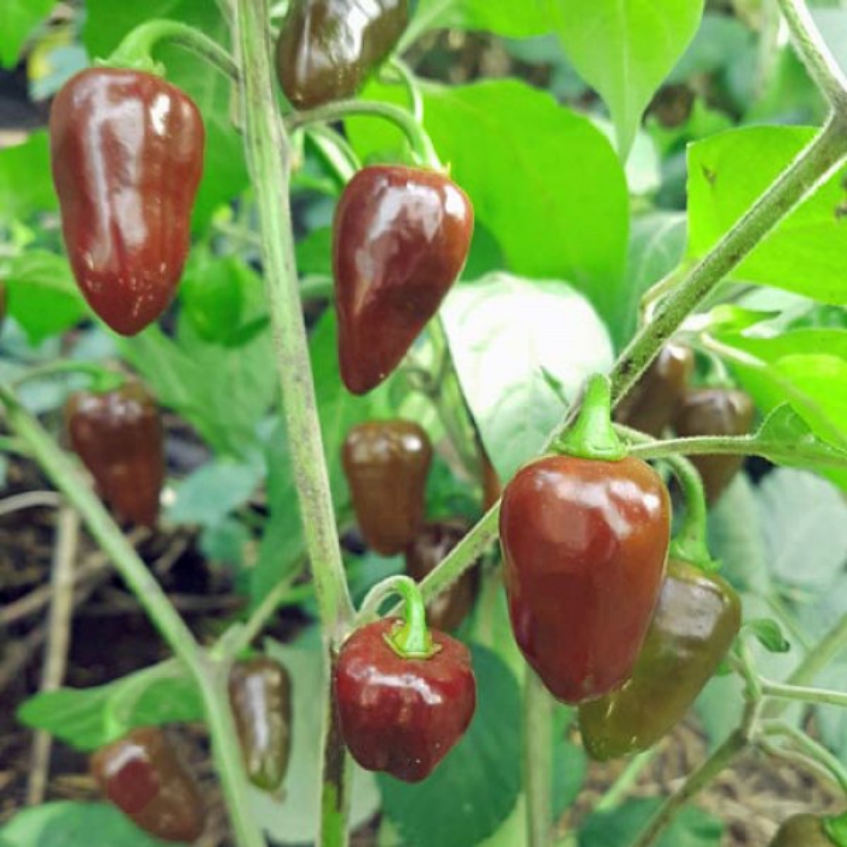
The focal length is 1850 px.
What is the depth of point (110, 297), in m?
0.36
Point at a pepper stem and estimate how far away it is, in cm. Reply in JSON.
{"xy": [593, 427], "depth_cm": 32.7}
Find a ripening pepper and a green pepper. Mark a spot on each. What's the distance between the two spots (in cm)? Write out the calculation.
Ripening pepper: at (126, 189), depth ≈ 35.8 cm
Green pepper: at (667, 664), depth ≈ 37.4 cm
Difference across the image ≈ 14.2 cm
Depth difference = 37.4 − 35.8 = 1.6 cm
Total distance = √(difference across the image² + depth difference²) = √(14.2² + 1.6²) = 14.3 cm
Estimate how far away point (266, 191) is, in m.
0.36
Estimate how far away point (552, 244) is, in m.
0.45
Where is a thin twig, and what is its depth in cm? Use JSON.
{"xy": [55, 641], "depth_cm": 73.4}
